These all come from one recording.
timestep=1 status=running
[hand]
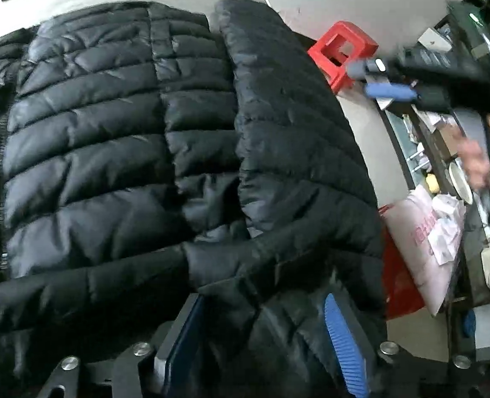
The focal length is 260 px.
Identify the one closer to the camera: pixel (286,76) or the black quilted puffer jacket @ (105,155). The black quilted puffer jacket @ (105,155) is closer.
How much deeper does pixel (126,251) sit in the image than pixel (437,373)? Looks like 3.8 inches.
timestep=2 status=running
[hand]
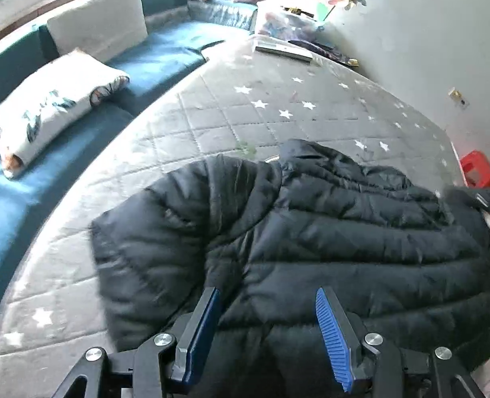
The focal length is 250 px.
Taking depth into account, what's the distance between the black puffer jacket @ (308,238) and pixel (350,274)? It comes to 1.8 inches.
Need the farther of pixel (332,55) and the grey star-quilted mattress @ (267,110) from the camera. Pixel (332,55) is the more distant one.
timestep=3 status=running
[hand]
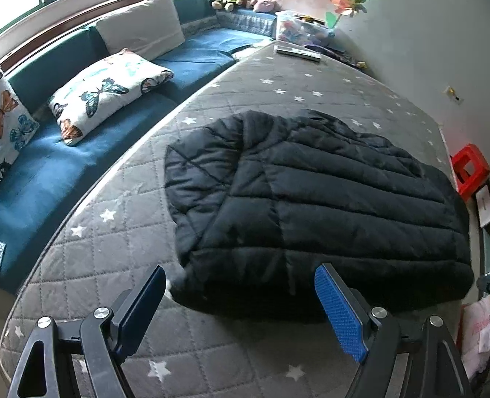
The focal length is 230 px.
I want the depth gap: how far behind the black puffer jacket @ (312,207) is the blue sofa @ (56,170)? by 21.5 inches
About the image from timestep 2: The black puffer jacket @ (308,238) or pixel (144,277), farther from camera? The black puffer jacket @ (308,238) is further.
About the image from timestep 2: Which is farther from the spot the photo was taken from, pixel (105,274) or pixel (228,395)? Pixel (105,274) is further away.
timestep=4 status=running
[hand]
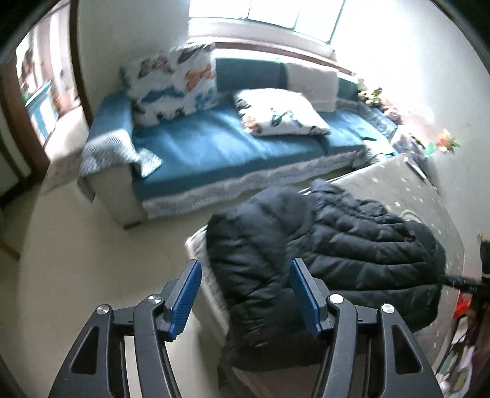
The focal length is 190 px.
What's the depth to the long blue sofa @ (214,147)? About 43.5 inches.
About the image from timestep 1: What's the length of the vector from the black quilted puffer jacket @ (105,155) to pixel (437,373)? I'd say 8.6 inches.
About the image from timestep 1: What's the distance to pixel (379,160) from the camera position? It's about 55.2 inches away.
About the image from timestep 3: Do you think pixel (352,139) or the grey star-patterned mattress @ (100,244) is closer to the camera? The grey star-patterned mattress @ (100,244) is closer to the camera.
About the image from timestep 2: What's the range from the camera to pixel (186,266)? The depth is 6.3 inches.
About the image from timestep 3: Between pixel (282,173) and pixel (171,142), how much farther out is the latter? Pixel (171,142) sits 5.9 inches further back.
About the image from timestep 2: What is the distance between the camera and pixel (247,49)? The camera is 24.1 inches from pixel (247,49).
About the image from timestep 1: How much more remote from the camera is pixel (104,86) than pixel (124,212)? It's 1.8 inches deeper.
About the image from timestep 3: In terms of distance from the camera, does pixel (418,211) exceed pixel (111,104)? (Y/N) N.
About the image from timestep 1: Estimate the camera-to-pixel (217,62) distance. About 10.2 inches from the camera.
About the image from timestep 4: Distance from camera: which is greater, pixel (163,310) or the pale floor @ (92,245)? the pale floor @ (92,245)
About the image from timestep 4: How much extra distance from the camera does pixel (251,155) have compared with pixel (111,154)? Close to 14.8 inches.
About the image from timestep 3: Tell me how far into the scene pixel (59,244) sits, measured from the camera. Looks like 10.9 inches.
